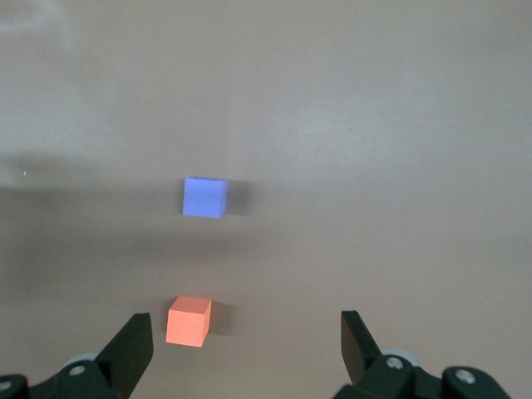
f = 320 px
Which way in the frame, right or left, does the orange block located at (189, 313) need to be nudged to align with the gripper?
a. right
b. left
a
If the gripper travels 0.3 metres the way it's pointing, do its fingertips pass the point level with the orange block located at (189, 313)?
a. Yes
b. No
b
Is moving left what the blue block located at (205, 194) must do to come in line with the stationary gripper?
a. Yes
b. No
b
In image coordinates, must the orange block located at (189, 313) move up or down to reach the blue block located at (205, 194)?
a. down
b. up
b
